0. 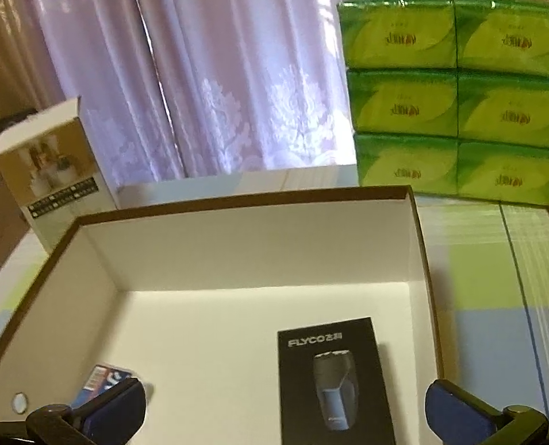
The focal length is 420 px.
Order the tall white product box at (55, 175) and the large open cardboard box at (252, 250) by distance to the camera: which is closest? The large open cardboard box.
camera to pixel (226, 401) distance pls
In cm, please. 34.3cm.
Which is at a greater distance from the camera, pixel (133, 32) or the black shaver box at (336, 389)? Pixel (133, 32).
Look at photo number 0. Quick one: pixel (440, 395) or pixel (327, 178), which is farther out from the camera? Pixel (327, 178).
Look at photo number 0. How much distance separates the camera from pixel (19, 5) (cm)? 119.8cm.
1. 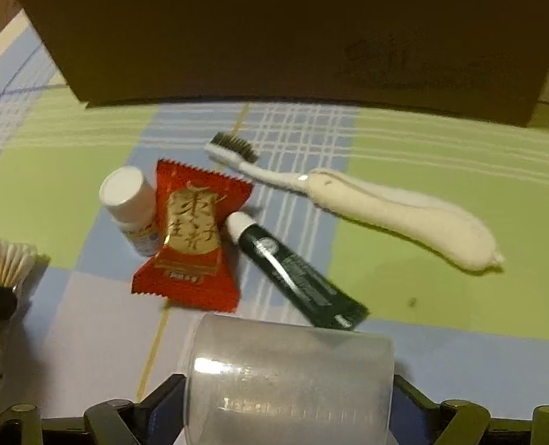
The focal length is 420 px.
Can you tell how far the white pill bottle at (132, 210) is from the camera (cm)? 19.6cm.
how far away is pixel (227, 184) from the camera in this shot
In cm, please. 21.2cm.
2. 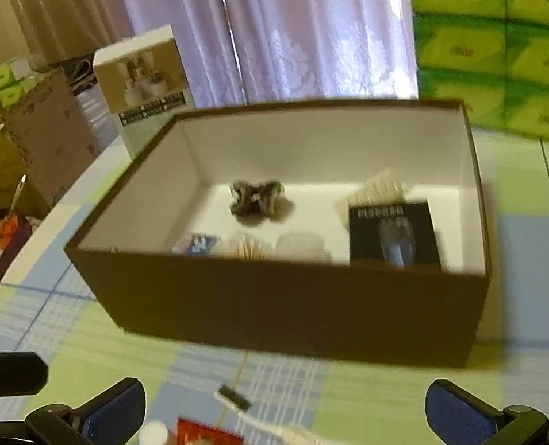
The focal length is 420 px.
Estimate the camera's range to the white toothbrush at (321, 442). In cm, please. 27.2cm.
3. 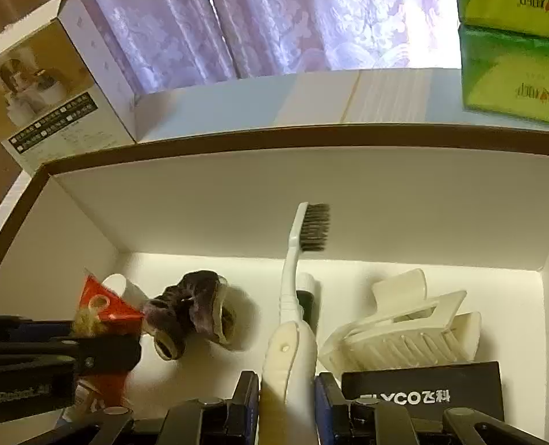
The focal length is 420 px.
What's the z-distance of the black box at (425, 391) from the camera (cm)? 17.8cm.
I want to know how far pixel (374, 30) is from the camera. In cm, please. 119.4cm.
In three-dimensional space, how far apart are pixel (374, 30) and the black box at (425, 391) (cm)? 124.0cm.
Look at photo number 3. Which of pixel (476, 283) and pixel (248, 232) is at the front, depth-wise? Pixel (476, 283).
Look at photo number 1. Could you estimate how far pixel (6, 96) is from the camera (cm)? 36.3cm.
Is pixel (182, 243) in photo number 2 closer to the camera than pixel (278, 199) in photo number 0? No.
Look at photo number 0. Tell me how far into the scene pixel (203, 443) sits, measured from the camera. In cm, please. 31.1cm.
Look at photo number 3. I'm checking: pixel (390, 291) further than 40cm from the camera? No.
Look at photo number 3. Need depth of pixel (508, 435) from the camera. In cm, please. 6.7cm.
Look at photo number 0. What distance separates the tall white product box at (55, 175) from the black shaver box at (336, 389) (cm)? 46.3cm.
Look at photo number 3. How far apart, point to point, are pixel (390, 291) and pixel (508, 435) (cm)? 15.9cm.
